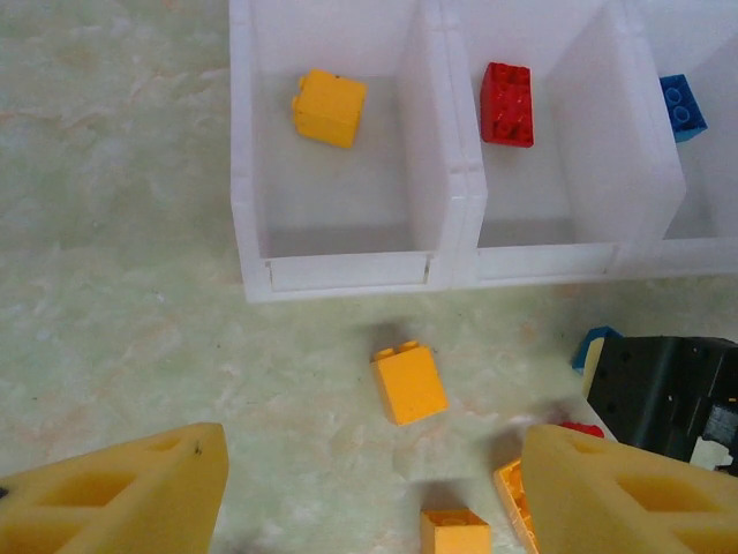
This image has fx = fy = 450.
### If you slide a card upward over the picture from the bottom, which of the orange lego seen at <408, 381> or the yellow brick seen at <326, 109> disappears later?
the yellow brick

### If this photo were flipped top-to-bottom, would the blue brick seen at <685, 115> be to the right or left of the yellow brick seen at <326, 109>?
right

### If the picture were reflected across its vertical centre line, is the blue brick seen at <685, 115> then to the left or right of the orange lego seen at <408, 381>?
left

